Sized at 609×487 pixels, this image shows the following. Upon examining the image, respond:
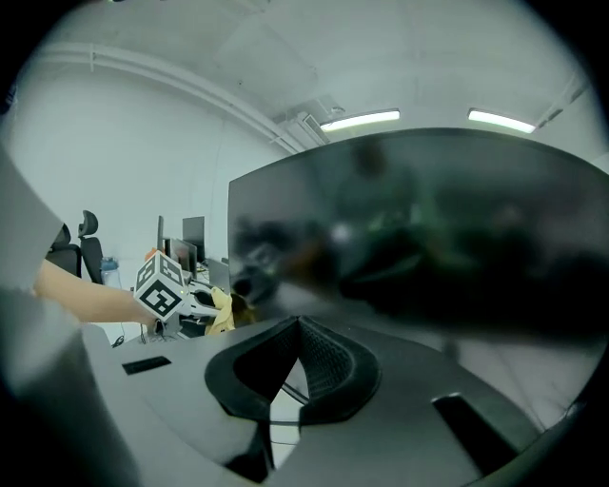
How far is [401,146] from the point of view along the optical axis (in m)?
0.090

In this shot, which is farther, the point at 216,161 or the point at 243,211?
the point at 216,161

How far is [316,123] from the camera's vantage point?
6.921 feet

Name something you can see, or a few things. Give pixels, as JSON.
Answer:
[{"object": "monitor", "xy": [427, 228]}]

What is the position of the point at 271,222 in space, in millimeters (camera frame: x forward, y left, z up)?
(183, 41, 28)

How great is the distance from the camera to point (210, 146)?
159.3 centimetres

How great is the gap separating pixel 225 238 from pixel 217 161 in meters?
1.155

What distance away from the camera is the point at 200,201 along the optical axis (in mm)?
1639

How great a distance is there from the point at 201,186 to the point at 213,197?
22.6 centimetres

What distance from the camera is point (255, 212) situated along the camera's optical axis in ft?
0.654

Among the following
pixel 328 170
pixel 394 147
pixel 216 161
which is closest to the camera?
pixel 394 147

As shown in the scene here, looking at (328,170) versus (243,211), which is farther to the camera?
(243,211)

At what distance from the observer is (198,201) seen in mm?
1616

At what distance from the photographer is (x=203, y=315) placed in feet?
0.743

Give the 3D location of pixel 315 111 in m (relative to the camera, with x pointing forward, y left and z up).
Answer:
(2.222, -0.237, 2.593)

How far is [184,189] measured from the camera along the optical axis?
1.439 meters

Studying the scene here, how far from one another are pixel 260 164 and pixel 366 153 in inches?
109.20

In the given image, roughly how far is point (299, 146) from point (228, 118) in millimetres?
1407
